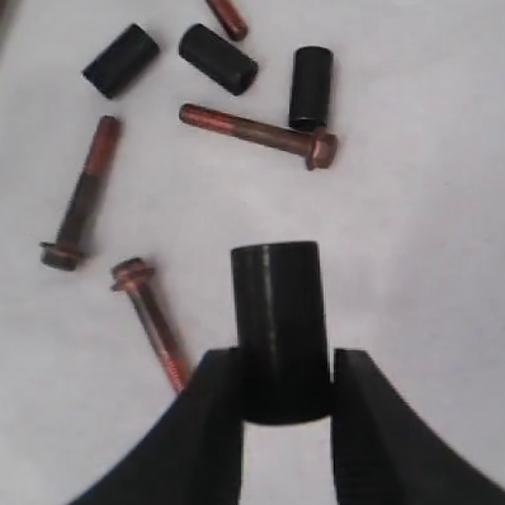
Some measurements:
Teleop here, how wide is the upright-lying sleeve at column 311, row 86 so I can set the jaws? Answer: The upright-lying sleeve at column 311, row 86: about 1.7 centimeters.
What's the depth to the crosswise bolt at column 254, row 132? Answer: It's 28.2 centimeters away.
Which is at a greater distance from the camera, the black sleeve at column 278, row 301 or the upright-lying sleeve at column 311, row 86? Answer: The upright-lying sleeve, I'd say.
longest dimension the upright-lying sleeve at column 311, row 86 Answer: My estimate is 3.7 centimeters.
